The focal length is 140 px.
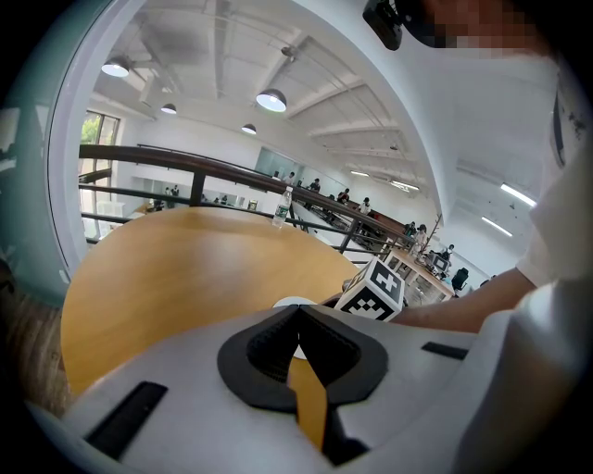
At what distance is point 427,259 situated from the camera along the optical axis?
1.60m

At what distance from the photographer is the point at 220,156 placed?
4.81 metres

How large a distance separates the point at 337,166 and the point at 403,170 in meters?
3.24

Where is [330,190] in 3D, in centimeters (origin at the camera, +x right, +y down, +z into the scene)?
(155.0, -214.5, 635.1)

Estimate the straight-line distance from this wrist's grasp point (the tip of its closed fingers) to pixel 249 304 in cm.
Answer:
22.8

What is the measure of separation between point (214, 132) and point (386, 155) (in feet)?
21.38

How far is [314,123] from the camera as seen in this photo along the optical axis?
15.281 feet

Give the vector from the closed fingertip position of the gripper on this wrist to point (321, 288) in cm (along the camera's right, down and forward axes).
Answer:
(6.7, 11.6, 31.6)

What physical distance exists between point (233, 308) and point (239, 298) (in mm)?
30

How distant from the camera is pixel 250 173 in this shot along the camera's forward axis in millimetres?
731

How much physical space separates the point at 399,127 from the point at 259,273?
208.5 centimetres

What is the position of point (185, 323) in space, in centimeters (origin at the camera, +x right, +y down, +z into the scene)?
(-19.5, 15.5, 18.2)

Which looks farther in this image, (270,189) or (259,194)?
(259,194)

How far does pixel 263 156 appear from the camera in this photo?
5.64 m

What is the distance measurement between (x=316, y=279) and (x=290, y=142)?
6718 mm

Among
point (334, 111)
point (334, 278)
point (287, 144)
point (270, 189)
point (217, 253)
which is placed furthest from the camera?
point (287, 144)

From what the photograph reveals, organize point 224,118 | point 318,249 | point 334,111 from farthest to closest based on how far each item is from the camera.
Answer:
point 224,118 → point 334,111 → point 318,249

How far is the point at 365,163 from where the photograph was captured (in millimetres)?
5664

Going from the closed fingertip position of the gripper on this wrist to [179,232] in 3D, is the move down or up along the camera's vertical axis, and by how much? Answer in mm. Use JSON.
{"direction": "up", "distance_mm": 62}

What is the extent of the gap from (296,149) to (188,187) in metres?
4.87

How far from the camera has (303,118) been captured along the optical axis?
15.083ft

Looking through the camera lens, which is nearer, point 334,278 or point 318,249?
point 334,278

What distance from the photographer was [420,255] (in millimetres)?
1770

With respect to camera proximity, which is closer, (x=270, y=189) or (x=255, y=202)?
(x=270, y=189)

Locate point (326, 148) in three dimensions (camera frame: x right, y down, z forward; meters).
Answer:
(1.422, -4.264, 6.136)

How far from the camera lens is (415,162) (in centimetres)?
351.4

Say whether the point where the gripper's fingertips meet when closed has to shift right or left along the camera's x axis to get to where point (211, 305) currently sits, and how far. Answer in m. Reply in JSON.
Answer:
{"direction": "left", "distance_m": 0.180}
